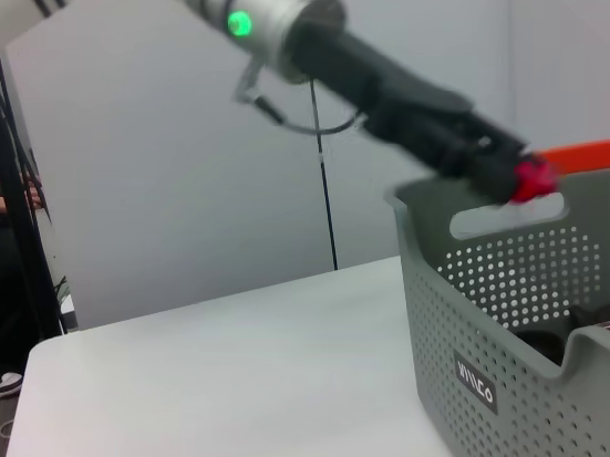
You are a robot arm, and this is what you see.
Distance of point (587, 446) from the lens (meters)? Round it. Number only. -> 0.33
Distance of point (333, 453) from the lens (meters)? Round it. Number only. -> 0.55
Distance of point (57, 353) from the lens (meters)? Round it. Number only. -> 0.80
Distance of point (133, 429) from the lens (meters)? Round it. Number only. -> 0.63
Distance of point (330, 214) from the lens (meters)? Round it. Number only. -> 1.00
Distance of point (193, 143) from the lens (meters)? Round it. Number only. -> 0.92
